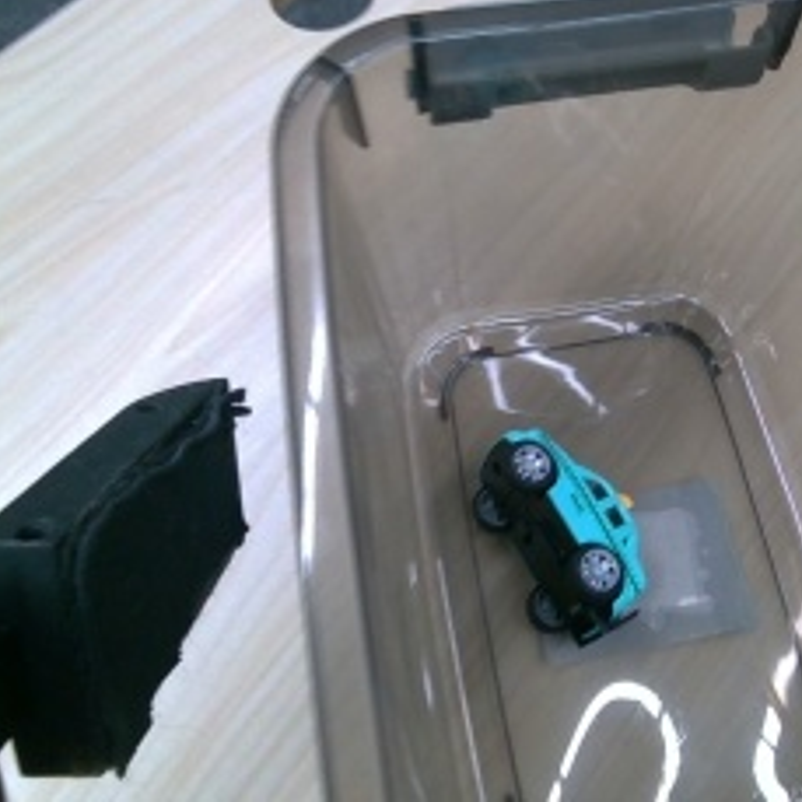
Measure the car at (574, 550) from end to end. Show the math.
Real size ≈ 6.7 cm
Edge pixels: (508, 430), (615, 624)
Apparent size = √((615 − 508)² + (624 − 430)²) = 222 px
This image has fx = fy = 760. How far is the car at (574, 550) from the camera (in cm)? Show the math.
Depth = focal length × real size / apparent size = 760 × 6.7 / 222 = 22.9 cm
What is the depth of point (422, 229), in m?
0.236
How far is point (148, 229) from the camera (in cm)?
30.9
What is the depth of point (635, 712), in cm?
24.3
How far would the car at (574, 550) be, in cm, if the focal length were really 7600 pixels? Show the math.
Depth = focal length × real size / apparent size = 7600 × 6.7 / 222 = 229.4 cm
